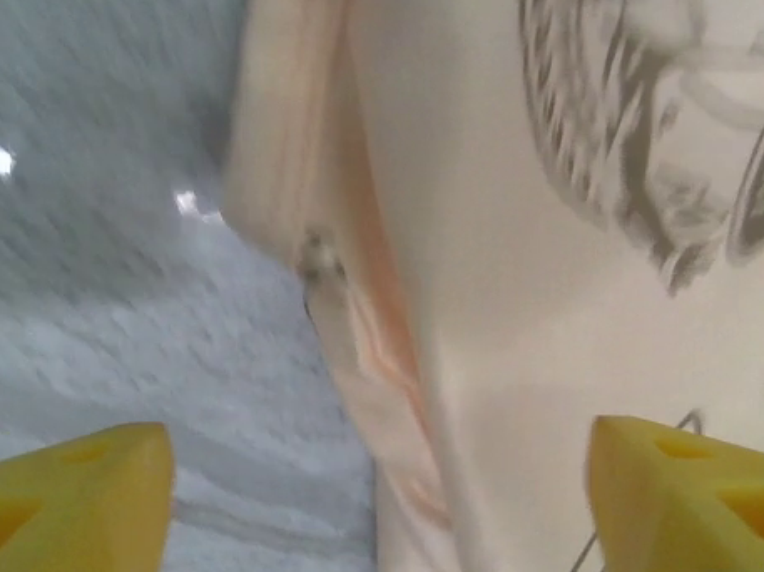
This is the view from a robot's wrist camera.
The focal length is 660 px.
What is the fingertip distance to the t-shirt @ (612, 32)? 0.075 meters
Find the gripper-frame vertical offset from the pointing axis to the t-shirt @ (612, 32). up: 0.052 meters
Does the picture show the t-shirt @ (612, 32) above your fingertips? yes
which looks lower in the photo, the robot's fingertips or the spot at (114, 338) the robot's fingertips
